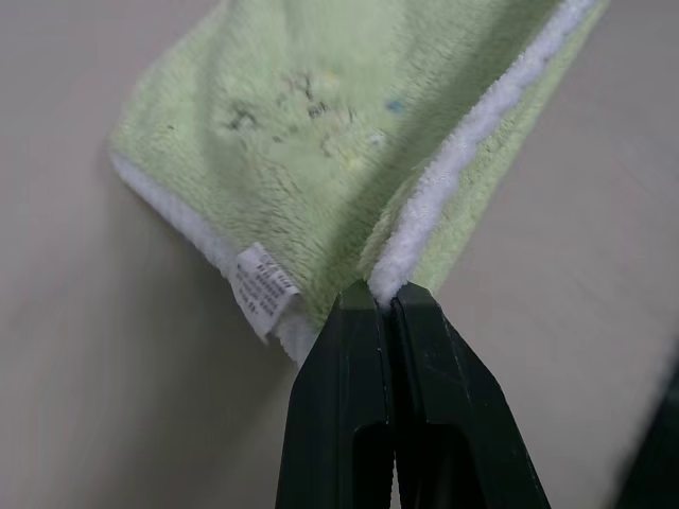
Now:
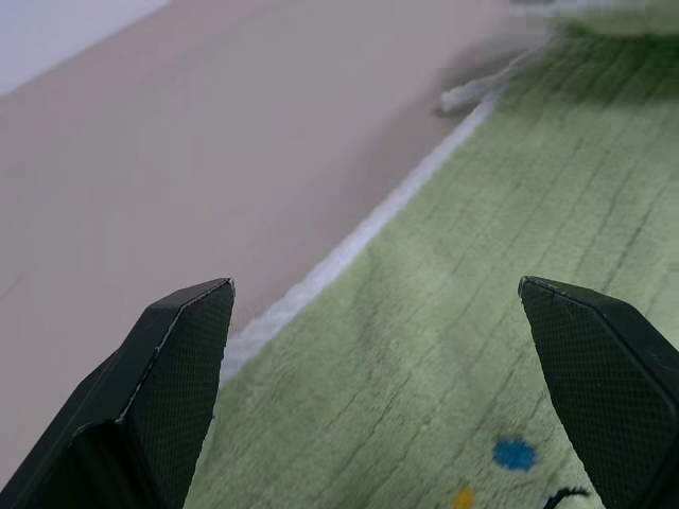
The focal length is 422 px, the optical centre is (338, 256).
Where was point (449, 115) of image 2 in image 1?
out of view
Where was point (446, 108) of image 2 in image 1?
out of view
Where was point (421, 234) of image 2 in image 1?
out of view
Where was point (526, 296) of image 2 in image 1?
on the gripper
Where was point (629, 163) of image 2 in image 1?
out of view
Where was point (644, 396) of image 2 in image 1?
on the gripper
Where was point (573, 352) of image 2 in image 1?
on the gripper
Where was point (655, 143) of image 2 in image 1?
out of view
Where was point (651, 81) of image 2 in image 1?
out of view
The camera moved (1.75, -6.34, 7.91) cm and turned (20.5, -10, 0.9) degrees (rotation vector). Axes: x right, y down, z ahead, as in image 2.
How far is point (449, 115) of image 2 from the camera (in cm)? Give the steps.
In image 1: out of view, so can't triangulate
Estimated depth ≈ 22.0 cm
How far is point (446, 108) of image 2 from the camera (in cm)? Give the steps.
In image 1: out of view, so can't triangulate
Estimated depth ≈ 22.4 cm
